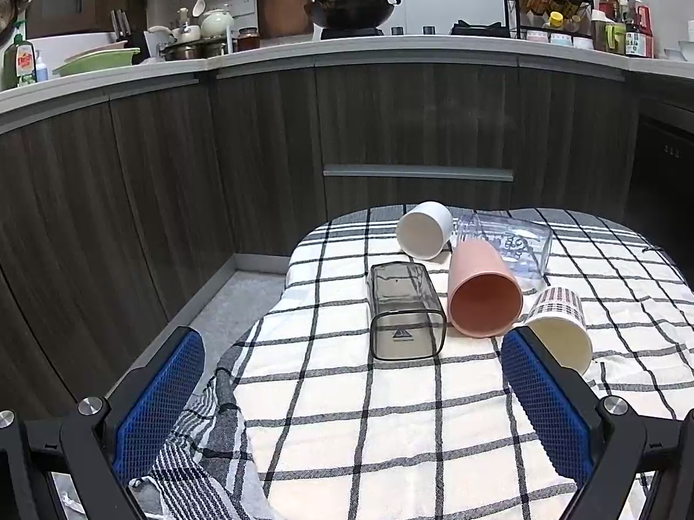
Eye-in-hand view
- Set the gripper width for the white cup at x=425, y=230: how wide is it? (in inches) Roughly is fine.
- 3 inches
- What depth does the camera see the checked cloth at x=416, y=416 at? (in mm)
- 257 millimeters
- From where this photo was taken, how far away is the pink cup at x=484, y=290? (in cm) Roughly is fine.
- 35 centimeters
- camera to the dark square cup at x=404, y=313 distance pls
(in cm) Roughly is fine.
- 38 centimeters
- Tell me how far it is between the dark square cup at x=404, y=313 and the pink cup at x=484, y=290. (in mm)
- 90 millimeters
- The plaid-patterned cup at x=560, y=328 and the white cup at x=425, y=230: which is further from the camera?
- the white cup
